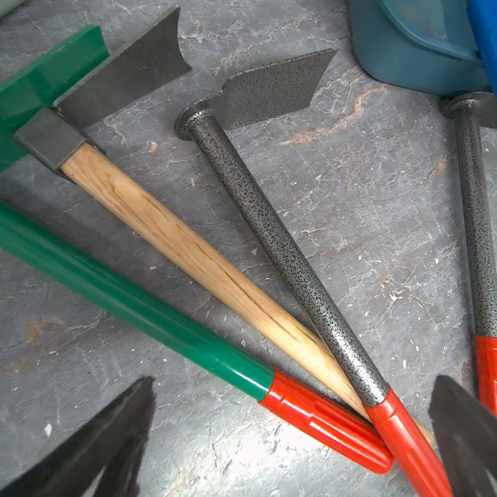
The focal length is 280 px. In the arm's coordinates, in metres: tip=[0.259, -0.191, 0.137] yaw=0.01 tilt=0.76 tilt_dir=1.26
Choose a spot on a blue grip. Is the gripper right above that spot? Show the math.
Blue grip: at (496, 32)
Where the gripper would land: (246, 357)
Offset right in the picture ~ 0.188 m
Offset up in the picture ~ 0.242 m
Picture right, in the arm's axes = (cos(yaw), sin(yaw)) = (cos(0.01), sin(0.01)) = (1.000, 0.010)
Picture up, in the arm's axes = (-sin(yaw), cos(yaw)) = (-0.010, 1.000)
Move = offset right * picture right + offset up * picture up = 0.188 * (1.000, 0.010) + 0.242 * (-0.010, 1.000) = (0.186, 0.244) m
Goal = tip + move = (0.259, -0.191) + (0.186, 0.244) = (0.445, 0.053) m
Distance to move = sqrt(0.186**2 + 0.244**2) = 0.307 m
Lined up (within 0.02 m)? 0.307 >= 0.02, so no
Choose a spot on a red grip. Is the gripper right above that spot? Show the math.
Red grip: at (292, 401)
Where the gripper would land: (246, 357)
Offset right in the picture ~ 0.032 m
Offset up in the picture ~ -0.027 m
Picture right, in the arm's axes = (cos(yaw), sin(yaw)) = (cos(0.01), sin(0.01)) = (1.000, 0.010)
Picture up, in the arm's axes = (-sin(yaw), cos(yaw)) = (-0.010, 1.000)
Move = offset right * picture right + offset up * picture up = 0.032 * (1.000, 0.010) + (-0.027) * (-0.010, 1.000) = (0.032, -0.027) m
Goal = tip + move = (0.259, -0.191) + (0.032, -0.027) = (0.291, -0.218) m
Distance to move = sqrt(0.032**2 + (-0.027)**2) = 0.042 m
Lined up (within 0.02 m)? 0.042 >= 0.02, so no
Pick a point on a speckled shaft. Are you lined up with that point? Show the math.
Speckled shaft: at (209, 135)
Where the gripper would land: (246, 357)
Offset right in the picture ~ -0.036 m
Offset up in the picture ~ 0.140 m
Picture right, in the arm's axes = (cos(yaw), sin(yaw)) = (cos(0.01), sin(0.01)) = (1.000, 0.010)
Picture up, in the arm's axes = (-sin(yaw), cos(yaw)) = (-0.010, 1.000)
Move = offset right * picture right + offset up * picture up = -0.036 * (1.000, 0.010) + 0.140 * (-0.010, 1.000) = (-0.037, 0.140) m
Goal = tip + move = (0.259, -0.191) + (-0.037, 0.140) = (0.222, -0.051) m
Distance to move = sqrt((-0.037)**2 + 0.140**2) = 0.145 m
Lined up (within 0.02 m)? 0.145 >= 0.02, so no
